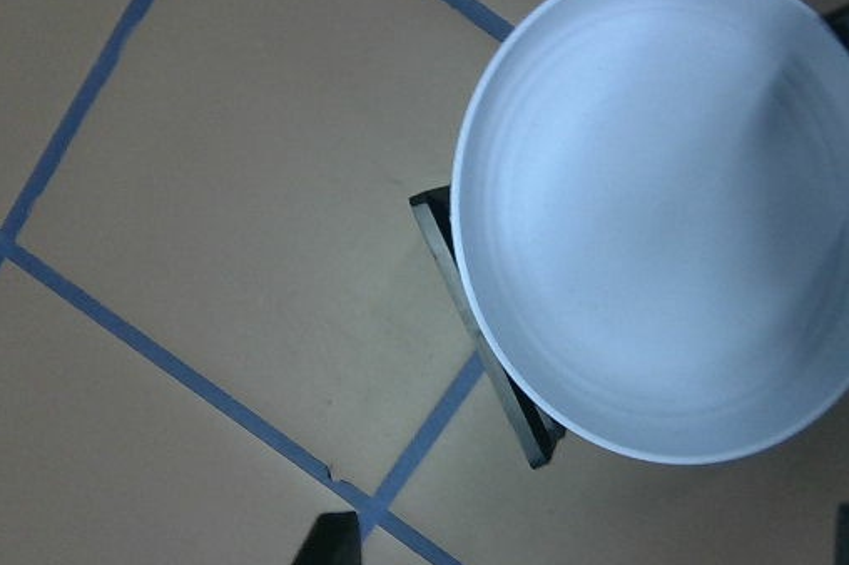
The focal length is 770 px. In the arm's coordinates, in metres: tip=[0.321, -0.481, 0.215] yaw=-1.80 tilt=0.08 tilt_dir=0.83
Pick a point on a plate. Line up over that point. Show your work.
Plate: at (679, 209)
Going straight down, the gripper lands at: (594, 348)
Error right in the picture ≈ 0.039 m
Error up in the picture ≈ 0.059 m
Picture right, in the arm's axes = (cos(yaw), sin(yaw)) = (cos(-1.80), sin(-1.80)) = (-0.227, -0.974)
Picture up, in the arm's axes = (-sin(yaw), cos(yaw)) = (0.974, -0.227)
Move = error right × picture right + error up × picture up = 0.039 × (-0.227, -0.974) + 0.059 × (0.974, -0.227) = (0.049, -0.051) m
Target = tip + move = (0.321, -0.481) + (0.049, -0.051) = (0.370, -0.532) m
Distance to move = √(0.049² + (-0.051)²) = 0.071 m
Lined up already (within 0.02 m)? 0.071 ≥ 0.02, so no
